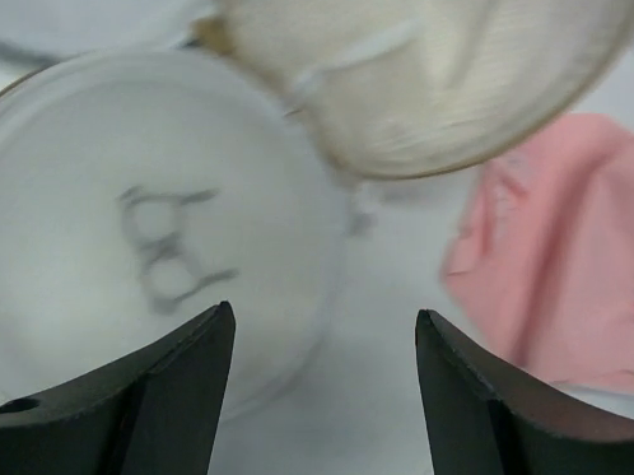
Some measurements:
Q1. Is the tool tip closer to the pink garment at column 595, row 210 or the small black line drawing?
A1. small black line drawing

